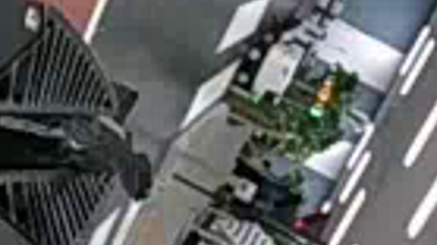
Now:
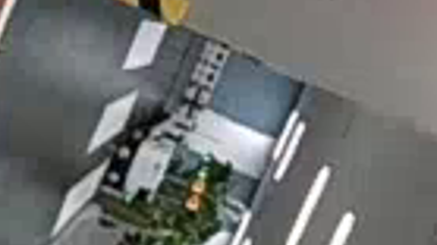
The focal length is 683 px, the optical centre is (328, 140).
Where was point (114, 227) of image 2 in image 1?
[241, 126]
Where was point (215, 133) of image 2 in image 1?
[344, 44]
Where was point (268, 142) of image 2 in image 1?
[397, 57]
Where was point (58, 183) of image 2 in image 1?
[189, 78]
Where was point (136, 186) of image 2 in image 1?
[264, 89]
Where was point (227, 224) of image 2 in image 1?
[349, 134]
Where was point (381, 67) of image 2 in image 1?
out of view
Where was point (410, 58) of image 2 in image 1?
out of view
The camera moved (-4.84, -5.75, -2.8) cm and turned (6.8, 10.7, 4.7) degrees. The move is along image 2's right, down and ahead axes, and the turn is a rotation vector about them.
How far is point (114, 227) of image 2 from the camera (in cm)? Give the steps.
In image 1: (241, 126)
Lens distortion: small
Without the rotation = (241, 126) rotated by (-6.8, -10.7, -4.7) degrees = (108, 222)
Shift in x = 108 - 114 = -6 px, too small to triangulate
Depth ≈ 714.2 cm
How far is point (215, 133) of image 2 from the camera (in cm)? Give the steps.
In image 1: (344, 44)
Lens distortion: small
Without the rotation = (344, 44) rotated by (-6.8, -10.7, -4.7) degrees = (211, 129)
Shift in x = 211 - 215 = -4 px, too small to triangulate
Depth ≈ 724.5 cm
